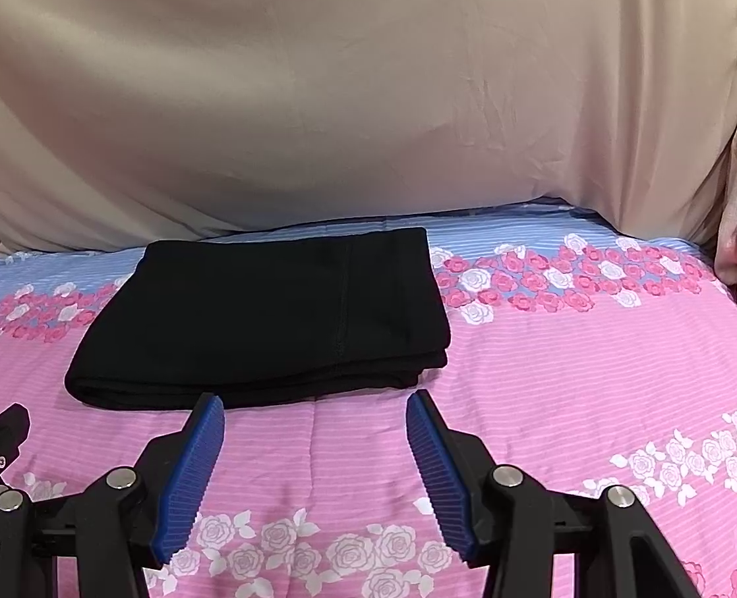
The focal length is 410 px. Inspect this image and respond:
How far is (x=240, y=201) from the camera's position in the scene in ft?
1.468

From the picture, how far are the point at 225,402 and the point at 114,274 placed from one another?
0.315 m

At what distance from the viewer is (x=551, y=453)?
248mm

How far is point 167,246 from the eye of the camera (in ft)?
1.384

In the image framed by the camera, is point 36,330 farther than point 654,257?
No

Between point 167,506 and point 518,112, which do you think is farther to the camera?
point 518,112

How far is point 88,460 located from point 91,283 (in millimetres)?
304

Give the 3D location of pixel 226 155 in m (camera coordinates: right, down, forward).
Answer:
(-0.145, -0.151, 0.386)

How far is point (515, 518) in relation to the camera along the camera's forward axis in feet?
0.220

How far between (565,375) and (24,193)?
0.705 meters

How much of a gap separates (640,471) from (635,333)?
16.6 centimetres

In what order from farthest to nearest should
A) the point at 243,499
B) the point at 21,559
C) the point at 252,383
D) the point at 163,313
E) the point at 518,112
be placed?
the point at 518,112 → the point at 163,313 → the point at 252,383 → the point at 243,499 → the point at 21,559

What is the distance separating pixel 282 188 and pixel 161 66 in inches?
7.46

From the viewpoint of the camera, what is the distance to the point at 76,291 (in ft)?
1.422

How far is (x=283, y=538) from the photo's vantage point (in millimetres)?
204

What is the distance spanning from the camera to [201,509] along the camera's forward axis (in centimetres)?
21.5

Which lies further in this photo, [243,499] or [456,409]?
[456,409]

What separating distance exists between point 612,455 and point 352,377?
20.5 centimetres

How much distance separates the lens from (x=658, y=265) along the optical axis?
436 mm

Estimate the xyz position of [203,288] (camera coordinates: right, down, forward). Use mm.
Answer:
(-149, -9, 346)

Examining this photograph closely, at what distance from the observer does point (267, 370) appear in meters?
0.272

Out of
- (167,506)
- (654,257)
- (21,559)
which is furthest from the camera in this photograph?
(654,257)

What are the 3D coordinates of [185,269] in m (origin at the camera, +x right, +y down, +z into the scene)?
(-0.183, -0.030, 0.378)
